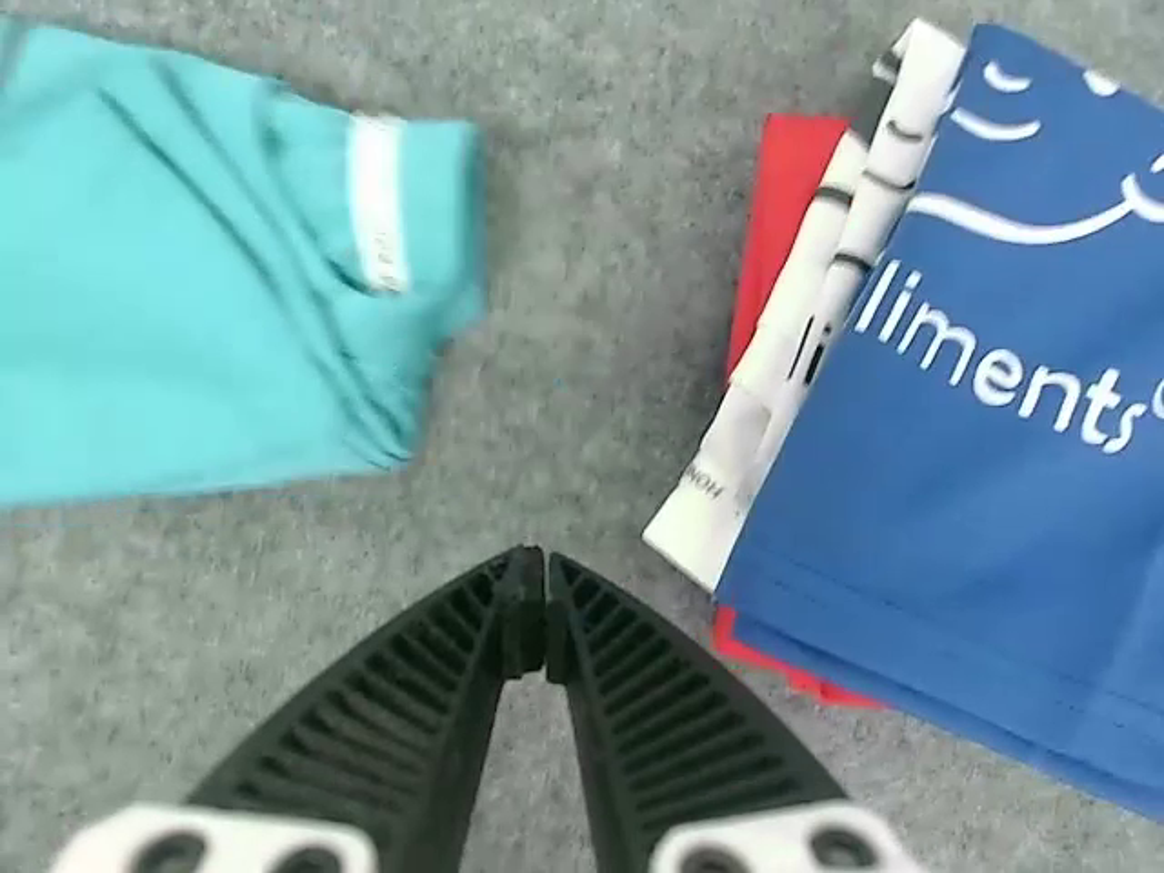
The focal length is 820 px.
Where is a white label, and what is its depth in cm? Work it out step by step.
Location: (379, 202)
Endpoints: (376, 116), (379, 289)
Apparent span = sqrt((379 - 376)^2 + (289 - 116)^2) = 173 px
Actual span ≈ 4.5 cm
Distance from the camera = focal length * actual span / apparent span = 820 * 4.5 / 173 = 21.3 cm
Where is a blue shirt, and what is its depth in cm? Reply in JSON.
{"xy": [983, 364], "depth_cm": 20.7}
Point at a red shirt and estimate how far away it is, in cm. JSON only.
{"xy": [773, 239], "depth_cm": 23.5}
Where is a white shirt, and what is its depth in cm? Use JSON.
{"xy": [782, 402], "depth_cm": 22.3}
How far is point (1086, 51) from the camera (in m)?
0.286
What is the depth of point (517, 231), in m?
0.244
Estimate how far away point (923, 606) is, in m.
0.199
